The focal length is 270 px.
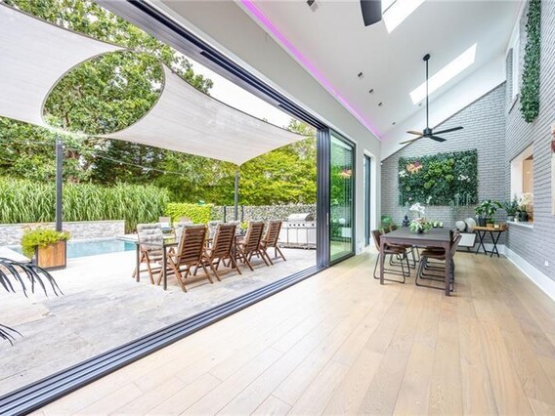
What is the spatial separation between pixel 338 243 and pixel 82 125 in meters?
9.05

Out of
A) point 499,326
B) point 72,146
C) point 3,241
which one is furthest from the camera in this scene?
point 72,146

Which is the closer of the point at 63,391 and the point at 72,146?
the point at 63,391

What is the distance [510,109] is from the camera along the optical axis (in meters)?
6.04

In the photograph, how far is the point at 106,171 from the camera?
11.2 m

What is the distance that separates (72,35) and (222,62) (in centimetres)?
137

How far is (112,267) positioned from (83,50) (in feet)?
12.9

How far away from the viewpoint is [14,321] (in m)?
2.85

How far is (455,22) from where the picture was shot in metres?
4.45

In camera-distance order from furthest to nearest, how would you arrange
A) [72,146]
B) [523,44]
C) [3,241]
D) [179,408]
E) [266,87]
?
[72,146], [3,241], [523,44], [266,87], [179,408]

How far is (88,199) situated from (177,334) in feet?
25.1

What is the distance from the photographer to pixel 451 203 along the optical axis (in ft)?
24.3

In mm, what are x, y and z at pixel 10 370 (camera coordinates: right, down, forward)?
(-1926, 1176, 2031)

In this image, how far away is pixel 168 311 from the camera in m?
3.12

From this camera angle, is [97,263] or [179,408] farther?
[97,263]

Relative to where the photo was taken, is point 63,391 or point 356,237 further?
point 356,237

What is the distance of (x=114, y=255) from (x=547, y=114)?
864 centimetres

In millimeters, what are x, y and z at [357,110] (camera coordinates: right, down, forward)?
(1887, -2288, 6295)

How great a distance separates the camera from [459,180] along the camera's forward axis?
24.0ft

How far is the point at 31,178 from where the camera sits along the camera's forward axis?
8.84 metres

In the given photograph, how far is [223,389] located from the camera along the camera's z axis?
178cm

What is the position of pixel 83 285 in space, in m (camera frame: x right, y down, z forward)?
(-2.86, 1.15, 4.11)

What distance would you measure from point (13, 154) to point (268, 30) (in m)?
9.85
